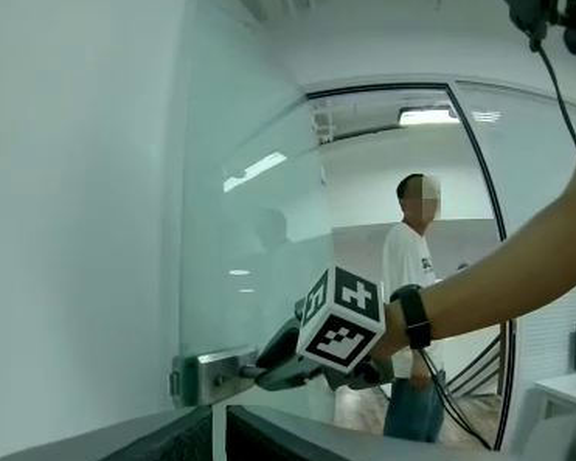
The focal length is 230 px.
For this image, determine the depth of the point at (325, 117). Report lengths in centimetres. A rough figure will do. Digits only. 286
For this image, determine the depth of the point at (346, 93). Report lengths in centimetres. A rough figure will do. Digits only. 138
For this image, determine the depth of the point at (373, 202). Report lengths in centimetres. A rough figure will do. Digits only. 317
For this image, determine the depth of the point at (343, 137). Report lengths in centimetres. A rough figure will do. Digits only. 345
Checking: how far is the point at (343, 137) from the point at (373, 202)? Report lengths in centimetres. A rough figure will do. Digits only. 102
